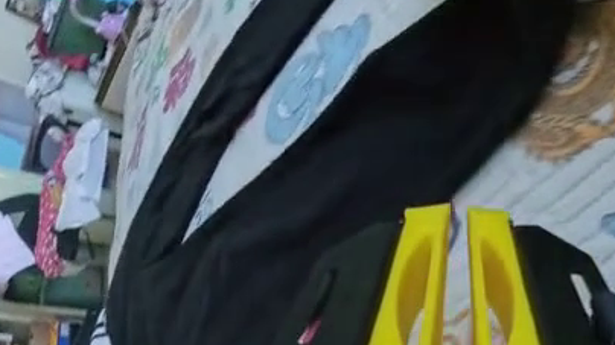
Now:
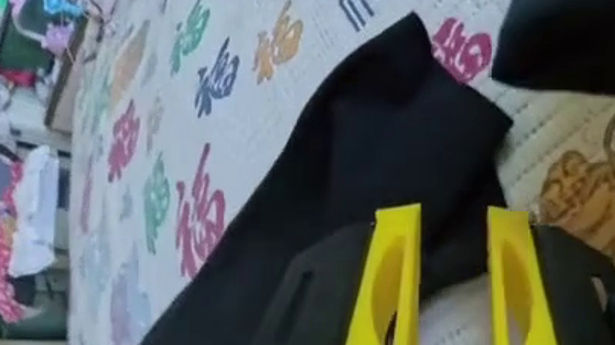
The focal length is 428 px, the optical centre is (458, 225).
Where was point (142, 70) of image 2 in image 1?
[198, 24]
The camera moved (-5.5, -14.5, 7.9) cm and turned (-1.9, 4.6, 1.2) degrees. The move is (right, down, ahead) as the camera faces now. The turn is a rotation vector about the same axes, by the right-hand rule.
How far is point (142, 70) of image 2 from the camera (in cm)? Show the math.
Same point in image 1: (198, 24)
Lens distortion: too large to triangulate
Depth by eye: about 51.4 cm
